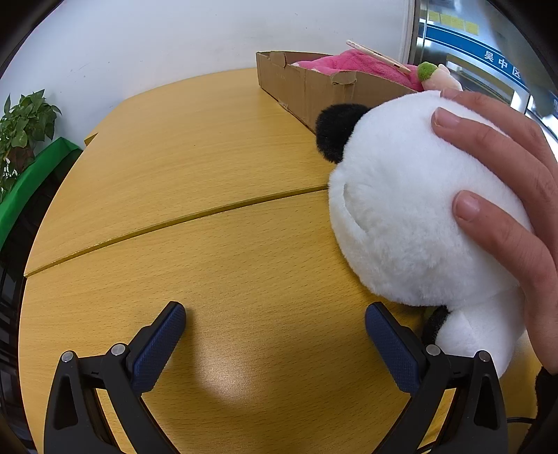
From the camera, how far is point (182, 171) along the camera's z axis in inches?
7.60

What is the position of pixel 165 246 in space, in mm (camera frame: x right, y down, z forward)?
(-80, 4, 141)

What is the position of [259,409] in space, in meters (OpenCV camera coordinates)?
(-0.008, 0.086, 0.084)

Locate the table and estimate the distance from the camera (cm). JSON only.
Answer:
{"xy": [216, 167], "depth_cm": 19.4}

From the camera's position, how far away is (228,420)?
0.079 m

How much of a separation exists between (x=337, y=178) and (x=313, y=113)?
0.154m

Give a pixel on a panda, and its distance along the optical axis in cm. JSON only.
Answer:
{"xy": [411, 209], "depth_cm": 7.1}

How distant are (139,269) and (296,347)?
117 millimetres

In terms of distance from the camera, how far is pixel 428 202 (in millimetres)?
65

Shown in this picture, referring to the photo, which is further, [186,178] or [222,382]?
[186,178]

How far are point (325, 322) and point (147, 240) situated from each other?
5.46 inches

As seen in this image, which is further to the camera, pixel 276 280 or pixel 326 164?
pixel 326 164

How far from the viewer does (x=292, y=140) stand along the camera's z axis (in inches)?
8.89

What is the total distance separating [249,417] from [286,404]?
20 mm

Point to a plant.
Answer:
(21, 122)

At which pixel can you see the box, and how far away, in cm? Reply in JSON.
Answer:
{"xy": [307, 94], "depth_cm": 20.3}

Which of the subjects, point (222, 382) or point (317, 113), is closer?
point (222, 382)

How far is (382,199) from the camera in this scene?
0.083 metres

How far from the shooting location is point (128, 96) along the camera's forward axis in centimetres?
53.4

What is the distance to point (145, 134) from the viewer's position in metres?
0.263

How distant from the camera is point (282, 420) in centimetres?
8.0
